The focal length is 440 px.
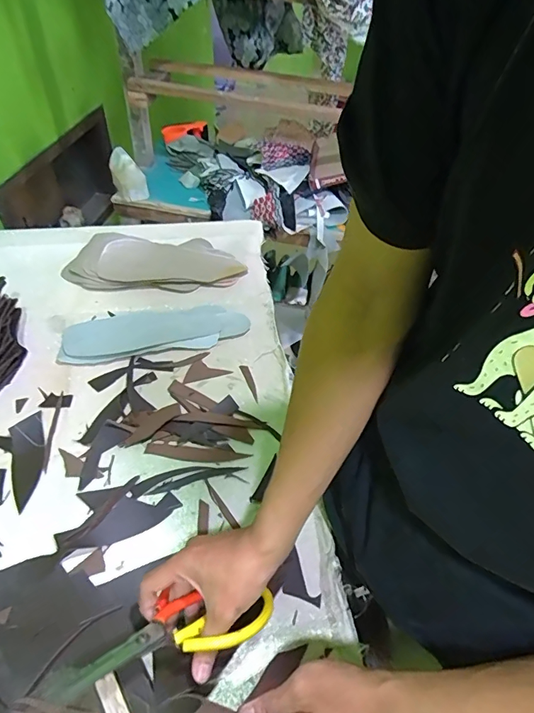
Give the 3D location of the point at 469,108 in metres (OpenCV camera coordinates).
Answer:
(0.098, -0.120, 0.214)

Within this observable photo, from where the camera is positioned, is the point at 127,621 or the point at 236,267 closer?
the point at 127,621

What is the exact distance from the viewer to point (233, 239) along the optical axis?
0.875m

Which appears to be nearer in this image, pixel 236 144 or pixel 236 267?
pixel 236 267

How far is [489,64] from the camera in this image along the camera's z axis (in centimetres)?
19.7

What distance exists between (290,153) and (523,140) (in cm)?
112.1

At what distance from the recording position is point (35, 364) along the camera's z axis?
2.225 feet

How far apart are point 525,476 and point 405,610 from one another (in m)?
0.215

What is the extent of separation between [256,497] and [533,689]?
33.5 centimetres

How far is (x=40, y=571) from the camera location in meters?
0.482

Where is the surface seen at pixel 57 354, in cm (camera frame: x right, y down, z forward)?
(-32.8, -0.3, 69.3)

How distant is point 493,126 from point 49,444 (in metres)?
0.596

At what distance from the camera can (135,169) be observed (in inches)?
44.49

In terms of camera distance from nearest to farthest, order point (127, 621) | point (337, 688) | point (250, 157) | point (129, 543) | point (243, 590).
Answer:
1. point (337, 688)
2. point (243, 590)
3. point (127, 621)
4. point (129, 543)
5. point (250, 157)

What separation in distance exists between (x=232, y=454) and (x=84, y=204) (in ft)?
4.670

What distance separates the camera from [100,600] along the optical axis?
1.544ft

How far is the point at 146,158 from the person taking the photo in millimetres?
1281

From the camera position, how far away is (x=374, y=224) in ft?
0.986

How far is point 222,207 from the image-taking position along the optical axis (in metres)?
1.136

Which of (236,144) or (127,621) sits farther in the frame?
(236,144)

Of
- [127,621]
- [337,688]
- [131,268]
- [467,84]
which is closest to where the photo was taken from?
[467,84]

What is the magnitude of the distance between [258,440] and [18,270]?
554 millimetres

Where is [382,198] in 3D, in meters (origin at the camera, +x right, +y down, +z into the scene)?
(0.073, -0.101, 0.281)
